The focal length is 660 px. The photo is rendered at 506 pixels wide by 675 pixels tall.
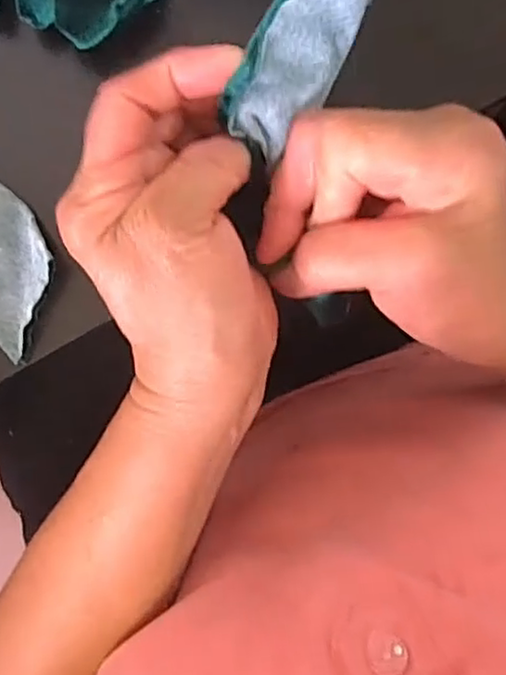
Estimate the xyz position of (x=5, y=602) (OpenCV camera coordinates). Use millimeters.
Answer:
(-109, 115, 285)

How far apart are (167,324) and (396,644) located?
12.5cm

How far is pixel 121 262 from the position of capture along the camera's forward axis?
222 millimetres

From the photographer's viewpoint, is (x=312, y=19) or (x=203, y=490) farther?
(x=203, y=490)

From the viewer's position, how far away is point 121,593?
269 millimetres

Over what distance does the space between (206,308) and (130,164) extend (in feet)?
0.192

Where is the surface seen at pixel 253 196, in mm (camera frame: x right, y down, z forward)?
(0, -55, 257)

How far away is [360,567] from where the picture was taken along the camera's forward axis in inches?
9.54

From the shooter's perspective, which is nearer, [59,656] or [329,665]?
[329,665]

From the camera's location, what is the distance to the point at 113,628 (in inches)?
10.71

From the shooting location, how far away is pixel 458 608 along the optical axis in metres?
0.216

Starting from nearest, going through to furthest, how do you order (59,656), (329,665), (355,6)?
1. (329,665)
2. (355,6)
3. (59,656)

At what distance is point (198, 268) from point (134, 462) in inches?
3.22

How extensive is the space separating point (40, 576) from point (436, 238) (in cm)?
20.3

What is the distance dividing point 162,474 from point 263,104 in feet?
0.462

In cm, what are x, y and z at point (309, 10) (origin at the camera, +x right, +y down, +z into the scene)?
(2.0, -11.7, 23.5)

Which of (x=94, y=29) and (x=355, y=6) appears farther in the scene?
(x=94, y=29)

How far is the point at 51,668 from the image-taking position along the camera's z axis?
0.866 ft

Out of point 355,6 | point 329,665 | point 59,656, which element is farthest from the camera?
point 59,656

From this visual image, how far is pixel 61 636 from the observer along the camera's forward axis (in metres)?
0.264

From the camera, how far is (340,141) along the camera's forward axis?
21.8 centimetres

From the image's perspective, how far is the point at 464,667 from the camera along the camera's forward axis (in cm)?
20.4

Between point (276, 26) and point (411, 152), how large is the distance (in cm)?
6.7
